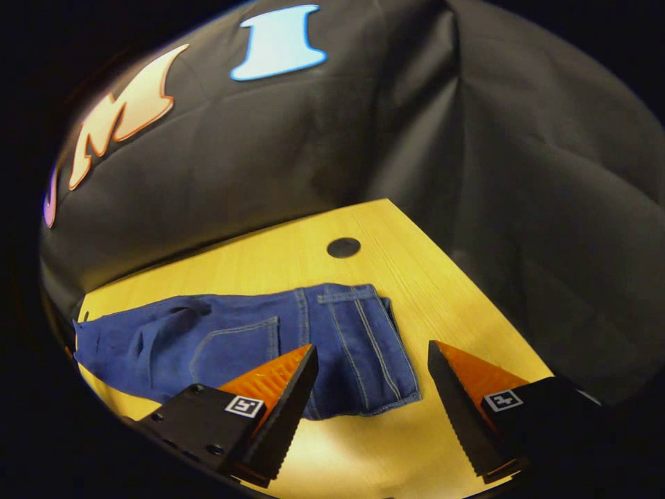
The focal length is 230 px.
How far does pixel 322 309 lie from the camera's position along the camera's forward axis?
9.14 inches

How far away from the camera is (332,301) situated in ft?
0.776

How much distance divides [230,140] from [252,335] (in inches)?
12.88

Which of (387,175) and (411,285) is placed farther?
(387,175)

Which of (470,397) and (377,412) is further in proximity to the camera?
(377,412)

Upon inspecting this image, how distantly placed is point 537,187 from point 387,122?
13.73 inches

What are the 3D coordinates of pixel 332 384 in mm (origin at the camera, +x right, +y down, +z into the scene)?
(-6, 133, 160)

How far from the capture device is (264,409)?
6.6cm

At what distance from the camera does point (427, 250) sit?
0.996 ft

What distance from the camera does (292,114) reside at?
29.8cm

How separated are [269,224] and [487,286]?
1.906 ft

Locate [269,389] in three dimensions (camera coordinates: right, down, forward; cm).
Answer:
(-3.5, 7.7, 8.6)

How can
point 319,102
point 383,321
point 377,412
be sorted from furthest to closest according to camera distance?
point 319,102 → point 383,321 → point 377,412

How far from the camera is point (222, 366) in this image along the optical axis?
198 mm

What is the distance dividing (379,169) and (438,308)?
1.093ft

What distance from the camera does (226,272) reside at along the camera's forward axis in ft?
1.153

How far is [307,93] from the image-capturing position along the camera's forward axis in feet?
0.907

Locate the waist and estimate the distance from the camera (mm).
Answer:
(358, 339), 196 mm
